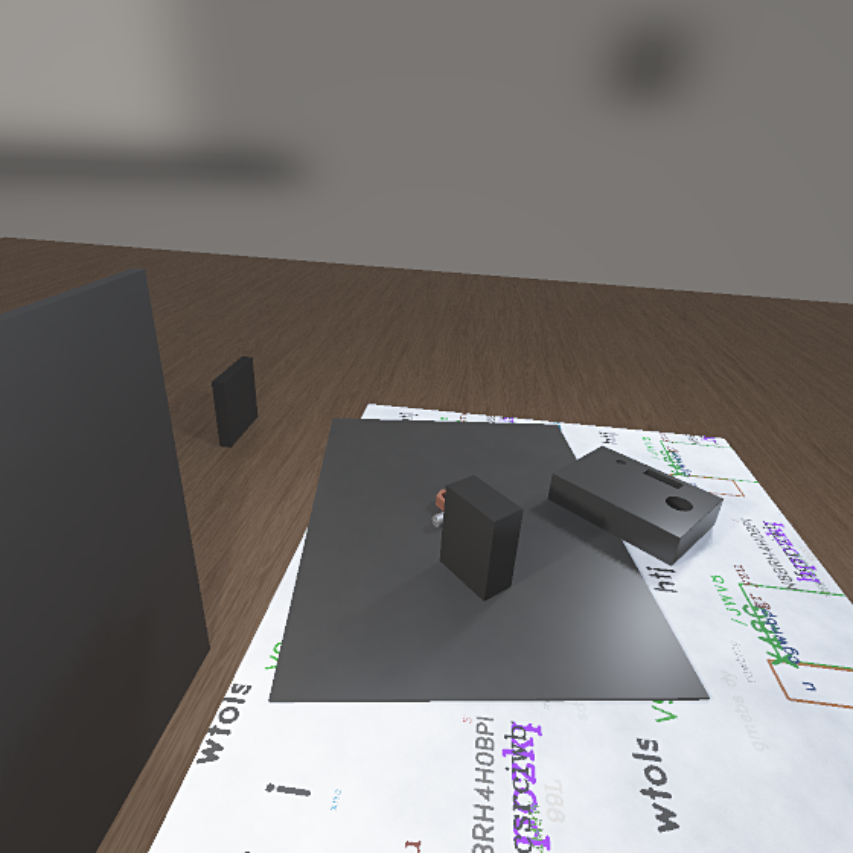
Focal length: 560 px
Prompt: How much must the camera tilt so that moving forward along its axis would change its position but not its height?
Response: 27 degrees.

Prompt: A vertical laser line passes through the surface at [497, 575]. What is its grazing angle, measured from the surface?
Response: 0 degrees.

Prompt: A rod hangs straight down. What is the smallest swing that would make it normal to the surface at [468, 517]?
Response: 90 degrees.

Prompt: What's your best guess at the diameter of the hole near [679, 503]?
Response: 0.030 m.

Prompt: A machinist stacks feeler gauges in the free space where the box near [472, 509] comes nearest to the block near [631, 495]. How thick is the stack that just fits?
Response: 0.150 m.

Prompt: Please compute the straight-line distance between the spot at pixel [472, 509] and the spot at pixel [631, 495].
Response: 0.234 m.

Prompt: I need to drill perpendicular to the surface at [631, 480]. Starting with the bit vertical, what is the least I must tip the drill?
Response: 0 degrees.

